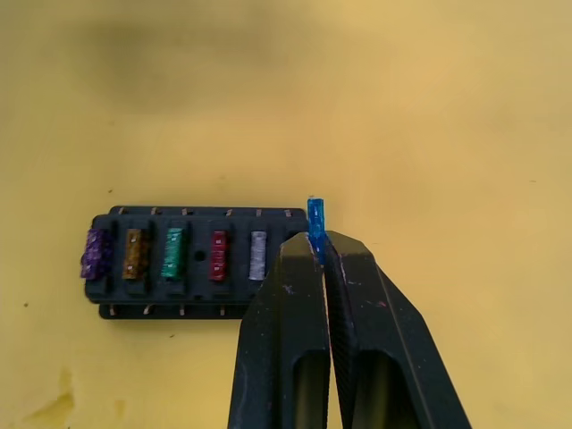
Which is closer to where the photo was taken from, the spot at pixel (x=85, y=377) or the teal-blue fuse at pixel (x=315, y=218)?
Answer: The teal-blue fuse at pixel (x=315, y=218)
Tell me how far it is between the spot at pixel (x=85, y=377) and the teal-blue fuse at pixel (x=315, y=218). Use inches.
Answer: 5.3 inches
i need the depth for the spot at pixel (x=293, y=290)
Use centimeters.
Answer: 6.9 centimeters
